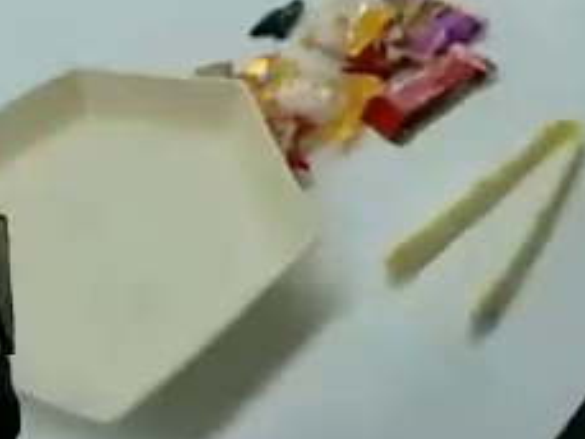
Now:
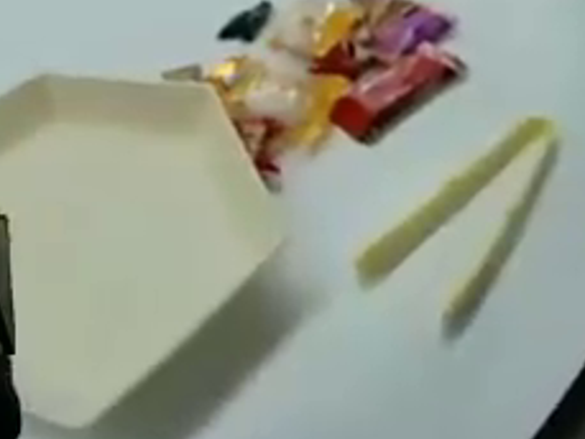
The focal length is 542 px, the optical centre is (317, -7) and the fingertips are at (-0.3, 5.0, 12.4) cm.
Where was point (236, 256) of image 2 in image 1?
[264, 257]
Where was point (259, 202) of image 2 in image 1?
[289, 200]
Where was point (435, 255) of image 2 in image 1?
[463, 255]
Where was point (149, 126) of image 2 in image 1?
[180, 122]
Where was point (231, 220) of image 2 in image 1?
[260, 219]
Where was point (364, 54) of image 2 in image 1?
[396, 55]
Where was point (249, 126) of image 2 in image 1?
[281, 123]
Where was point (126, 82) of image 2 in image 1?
[158, 79]
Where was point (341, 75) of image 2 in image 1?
[373, 74]
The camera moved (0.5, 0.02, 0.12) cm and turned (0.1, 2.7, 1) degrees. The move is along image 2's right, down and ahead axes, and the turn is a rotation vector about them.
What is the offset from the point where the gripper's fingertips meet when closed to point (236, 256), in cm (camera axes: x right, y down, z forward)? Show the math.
In image 1: (264, 257)
Lens distortion: too large to triangulate
Depth ≈ 22.5 cm
Right of the camera ≈ -3.7 cm
Down from the camera ≈ 12.0 cm
From the fingertips = (right, down, depth) − fingertips = (-3.7, 12.0, 22.5) − (-0.3, 5.0, 12.4) = (-3.4, 7.0, 10.1) cm
Between the fingers? no
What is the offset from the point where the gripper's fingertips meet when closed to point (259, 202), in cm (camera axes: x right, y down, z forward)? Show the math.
In image 1: (289, 200)
Lens distortion: too large to triangulate
Depth ≈ 22.3 cm
Right of the camera ≈ -2.6 cm
Down from the camera ≈ 9.1 cm
From the fingertips = (right, down, depth) − fingertips = (-2.6, 9.1, 22.3) − (-0.3, 5.0, 12.4) = (-2.3, 4.1, 9.9) cm
Between the fingers? no
